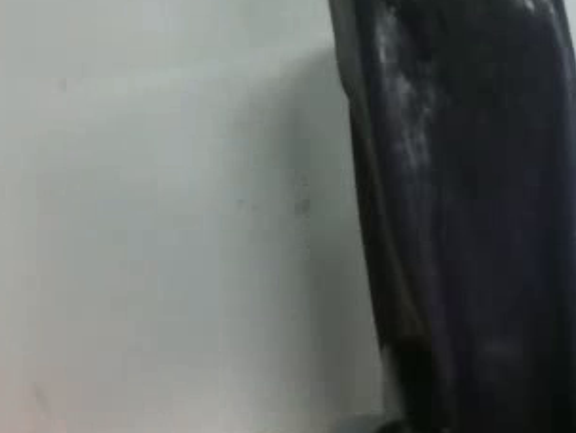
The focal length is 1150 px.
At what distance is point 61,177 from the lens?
263 millimetres

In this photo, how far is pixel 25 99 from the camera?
0.871 feet

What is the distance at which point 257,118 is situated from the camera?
265 mm

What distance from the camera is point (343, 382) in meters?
0.259

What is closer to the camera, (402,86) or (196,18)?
(402,86)

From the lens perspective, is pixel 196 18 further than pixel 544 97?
Yes

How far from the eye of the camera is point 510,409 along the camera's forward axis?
6.34 inches

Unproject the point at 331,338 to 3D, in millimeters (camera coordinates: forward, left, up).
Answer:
(260, -10, -28)

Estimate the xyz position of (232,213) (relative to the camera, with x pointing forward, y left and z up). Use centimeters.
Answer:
(26.3, 1.3, 0.1)

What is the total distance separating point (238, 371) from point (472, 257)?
10.9 cm

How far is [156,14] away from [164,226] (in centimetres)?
5.0

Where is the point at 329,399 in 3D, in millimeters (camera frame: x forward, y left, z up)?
(259, -9, -41)

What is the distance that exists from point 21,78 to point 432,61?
13.3cm

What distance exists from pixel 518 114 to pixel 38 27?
0.142 m

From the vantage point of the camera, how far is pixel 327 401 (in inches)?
10.18

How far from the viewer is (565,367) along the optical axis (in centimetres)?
16.2

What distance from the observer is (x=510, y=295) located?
161 millimetres

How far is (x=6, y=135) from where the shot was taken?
26.4 centimetres

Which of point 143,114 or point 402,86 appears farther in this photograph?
point 143,114

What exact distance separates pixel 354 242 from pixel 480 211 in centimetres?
10.2

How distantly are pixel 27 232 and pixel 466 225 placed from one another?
131mm
